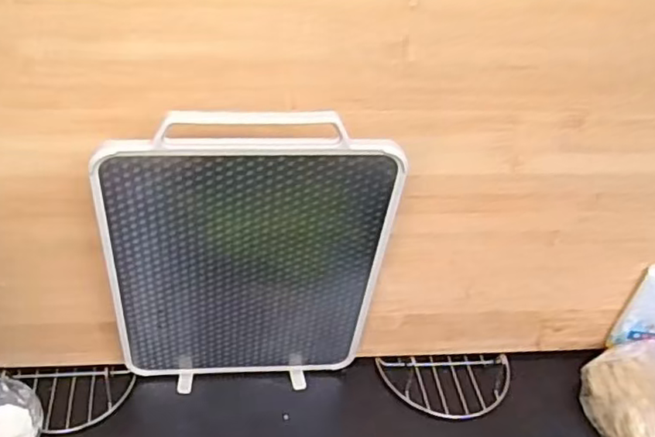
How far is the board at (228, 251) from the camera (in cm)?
64.5
